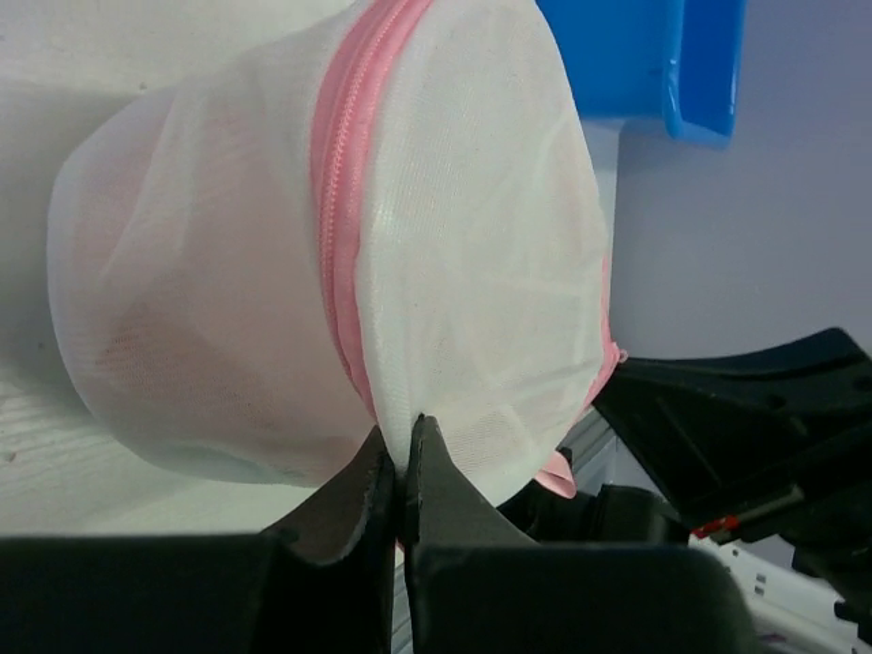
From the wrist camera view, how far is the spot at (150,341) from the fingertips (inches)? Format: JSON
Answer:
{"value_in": 2.9}
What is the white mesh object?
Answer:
Bag
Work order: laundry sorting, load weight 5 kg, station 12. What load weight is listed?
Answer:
5 kg
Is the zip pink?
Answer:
Yes
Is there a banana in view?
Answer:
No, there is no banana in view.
